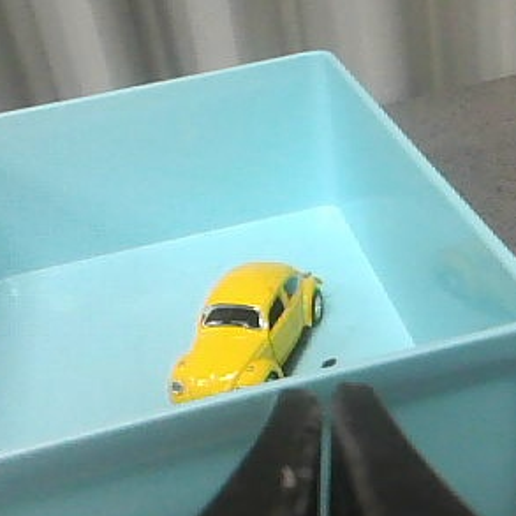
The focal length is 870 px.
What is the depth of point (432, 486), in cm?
8.5
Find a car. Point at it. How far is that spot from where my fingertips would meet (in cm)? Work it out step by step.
Where the fingertips would meet: pixel (315, 491), depth ≈ 11.6 cm
Car: pixel (265, 305), depth ≈ 39.2 cm
Forward = object depth − fingertip depth = 39.2 − 11.6 = 27.6 cm
Right of the fingertips ≈ -2.4 cm
Down from the fingertips ≈ -0.6 cm
Straight-line distance = √(forward² + right² + down²) = √(27.6² + (-2.4)² + (-0.6)²) = 27.7 cm
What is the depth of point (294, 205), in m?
0.55
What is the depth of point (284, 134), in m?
0.53
